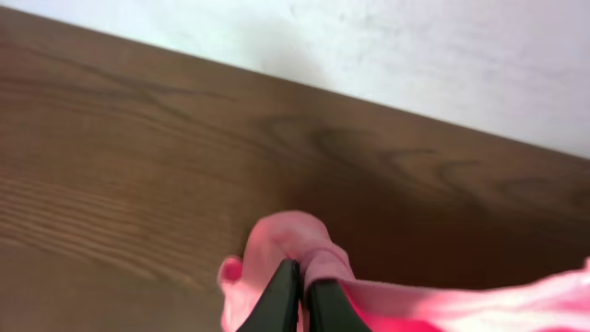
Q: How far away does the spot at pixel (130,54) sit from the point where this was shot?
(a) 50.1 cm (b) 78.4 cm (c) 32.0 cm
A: a
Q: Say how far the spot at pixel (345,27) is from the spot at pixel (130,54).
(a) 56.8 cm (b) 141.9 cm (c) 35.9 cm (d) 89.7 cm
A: c
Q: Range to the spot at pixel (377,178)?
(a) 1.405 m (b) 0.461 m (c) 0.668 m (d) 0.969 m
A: b
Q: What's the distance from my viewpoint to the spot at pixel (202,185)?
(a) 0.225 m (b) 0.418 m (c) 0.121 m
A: b
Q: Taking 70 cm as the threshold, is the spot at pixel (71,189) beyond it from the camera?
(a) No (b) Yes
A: a
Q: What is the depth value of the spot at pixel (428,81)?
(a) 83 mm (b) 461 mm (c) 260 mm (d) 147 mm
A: b
